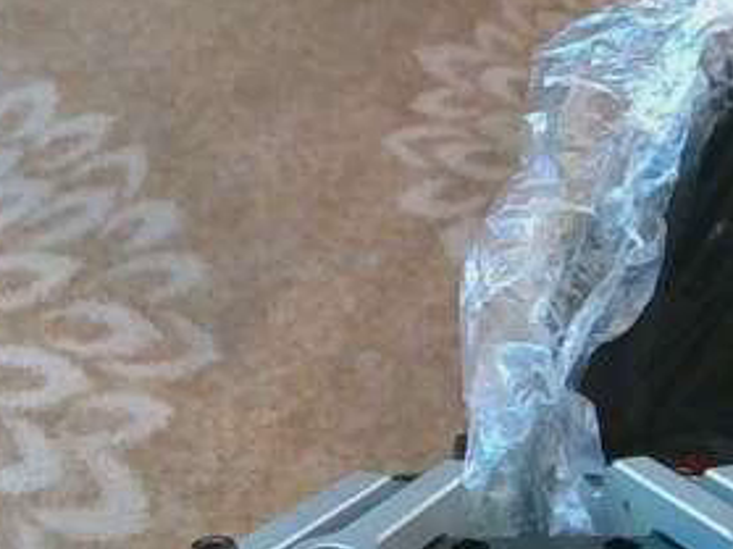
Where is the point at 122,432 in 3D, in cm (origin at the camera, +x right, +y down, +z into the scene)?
(-12.2, 8.0, 54.7)

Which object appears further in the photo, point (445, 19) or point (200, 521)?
point (445, 19)

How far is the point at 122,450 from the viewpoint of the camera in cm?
54.1

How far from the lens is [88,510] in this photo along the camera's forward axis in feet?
1.704

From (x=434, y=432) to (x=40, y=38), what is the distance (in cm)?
40.5

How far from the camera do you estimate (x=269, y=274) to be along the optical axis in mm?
617

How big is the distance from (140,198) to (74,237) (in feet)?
0.154

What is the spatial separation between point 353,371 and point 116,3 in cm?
36.1

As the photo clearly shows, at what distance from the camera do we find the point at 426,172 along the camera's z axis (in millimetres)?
677

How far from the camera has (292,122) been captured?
0.700 meters

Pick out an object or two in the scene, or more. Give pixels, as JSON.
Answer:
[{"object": "crinkled clear liner", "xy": [729, 66]}]

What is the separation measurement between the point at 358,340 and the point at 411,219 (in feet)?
0.321

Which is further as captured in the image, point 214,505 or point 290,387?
point 290,387

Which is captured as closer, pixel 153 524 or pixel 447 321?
pixel 153 524

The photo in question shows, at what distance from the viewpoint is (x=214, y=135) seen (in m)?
0.688

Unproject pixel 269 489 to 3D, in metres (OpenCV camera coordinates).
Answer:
(-0.047, 0.107, 0.530)

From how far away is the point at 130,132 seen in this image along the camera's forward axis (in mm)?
685

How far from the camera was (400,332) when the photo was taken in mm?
594
